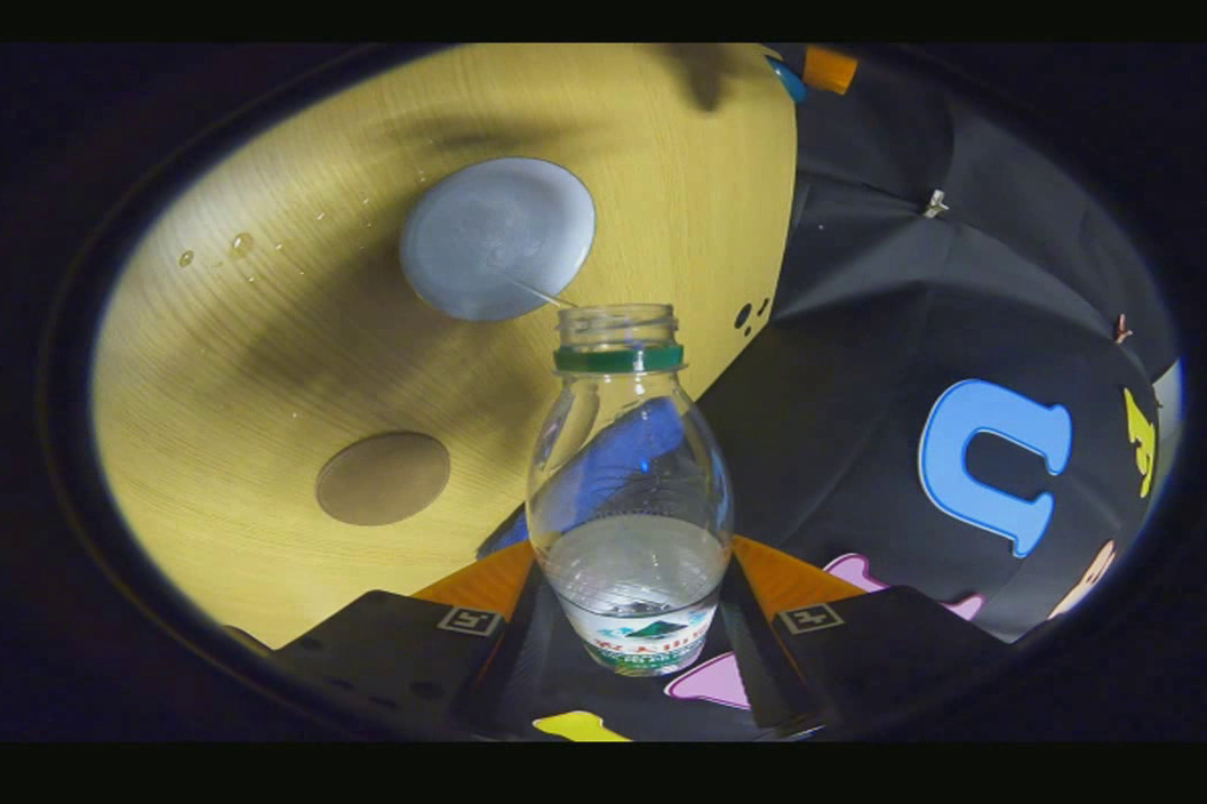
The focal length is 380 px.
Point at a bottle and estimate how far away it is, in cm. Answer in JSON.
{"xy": [630, 508], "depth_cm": 9.1}
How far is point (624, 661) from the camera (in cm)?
11.2
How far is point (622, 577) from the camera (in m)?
0.094
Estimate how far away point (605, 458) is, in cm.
9.1
